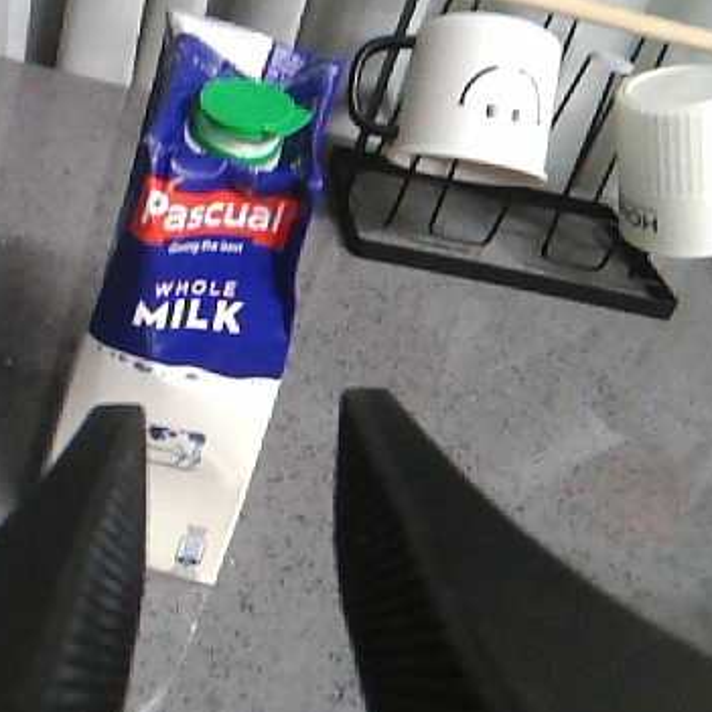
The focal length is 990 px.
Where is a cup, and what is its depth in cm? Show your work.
Position in the image: (684, 118)
Opposite edges: (684, 65), (690, 256)
Span in the image = √((690 - 684)² + (256 - 65)²) = 191 px
Actual span ≈ 11.8 cm
Distance = focal length × actual span / span in the image = 990 × 11.8 / 191 = 61.2 cm
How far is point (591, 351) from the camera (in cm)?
61.5
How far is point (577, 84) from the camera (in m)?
0.654
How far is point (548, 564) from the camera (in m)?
0.076
